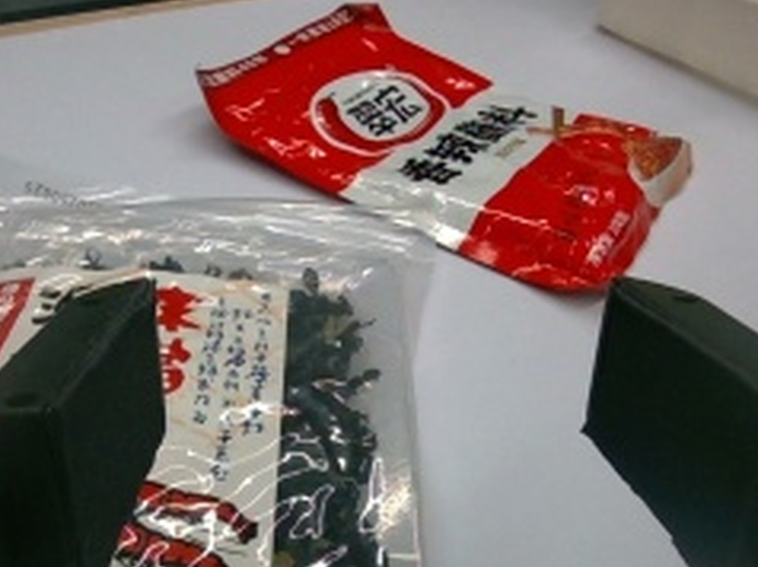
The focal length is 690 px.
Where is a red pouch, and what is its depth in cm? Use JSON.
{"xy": [533, 189], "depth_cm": 29.3}
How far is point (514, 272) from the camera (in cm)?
27.2
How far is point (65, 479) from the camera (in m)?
0.07
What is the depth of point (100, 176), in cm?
30.5
